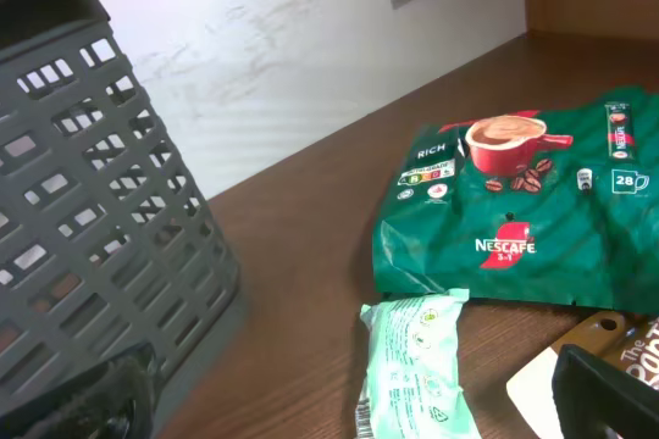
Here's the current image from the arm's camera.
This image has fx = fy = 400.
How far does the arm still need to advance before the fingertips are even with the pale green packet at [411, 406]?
About 7.8 centimetres
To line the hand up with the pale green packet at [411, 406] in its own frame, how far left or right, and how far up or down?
2.8 centimetres to the right, 10.7 centimetres down
